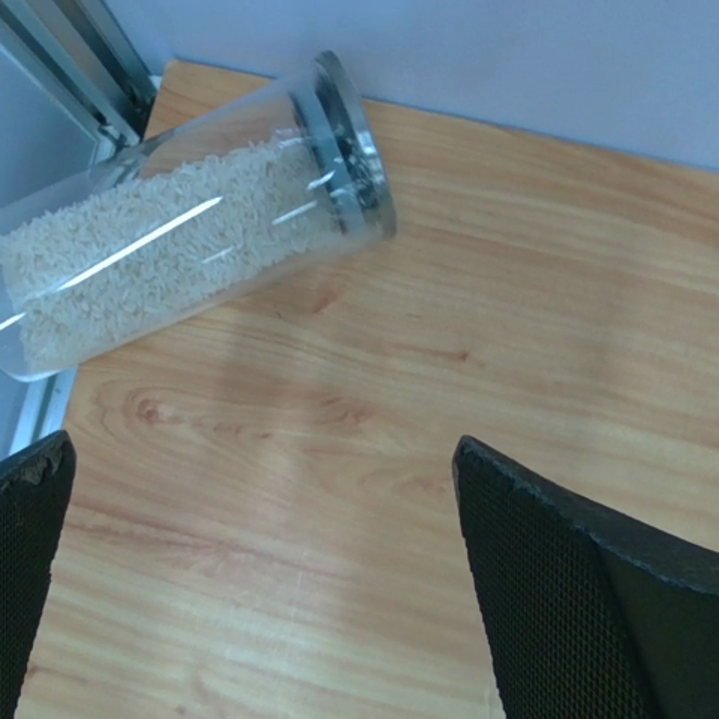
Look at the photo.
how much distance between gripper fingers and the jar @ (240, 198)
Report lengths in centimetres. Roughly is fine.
The straight-line distance between the gripper tips and the jar @ (240, 198) is 14 centimeters.

